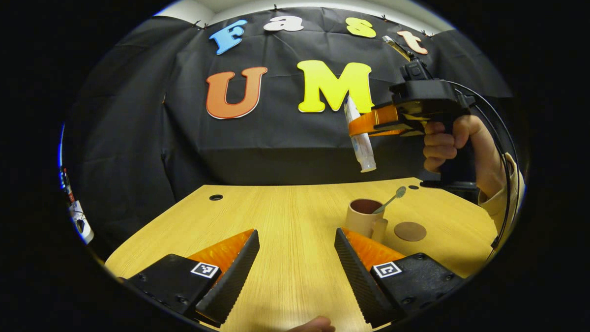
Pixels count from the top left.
Query: Find the real distance, not the image one, between pixel (352,98) and pixel (240,113).
Result: About 19.0 inches.
Query: Along the viewing direction, how far away is pixel (418,216)?
Result: About 12.7 inches.
Query: How far is pixel (223,204) from where the picture was taken?
Result: About 18.2 inches.
Query: Tell me the distance between pixel (418,216) and pixel (311,84).
Result: About 26.7 inches.
Query: From this vantage point, how far off is pixel (216,190)?
Result: About 23.2 inches.
Query: How far away does pixel (245,200) sit from the point where this was shot?
Result: About 19.8 inches.
Query: What depth does the camera see pixel (352,98) at?
Result: About 22.9 inches.
